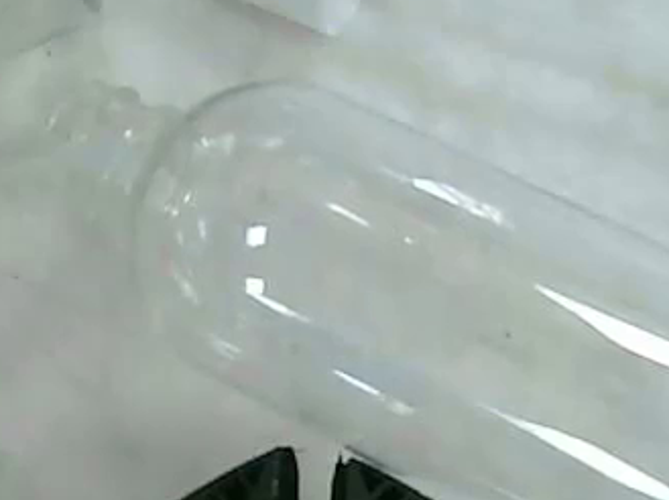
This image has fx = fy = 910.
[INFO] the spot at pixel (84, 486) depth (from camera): 14.7 cm
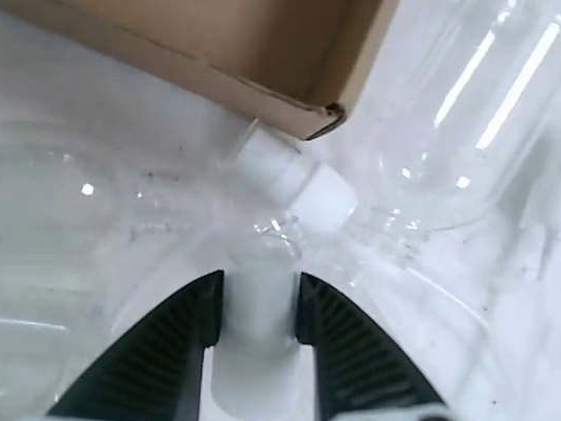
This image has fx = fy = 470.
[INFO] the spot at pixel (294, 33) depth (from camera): 16.1 cm
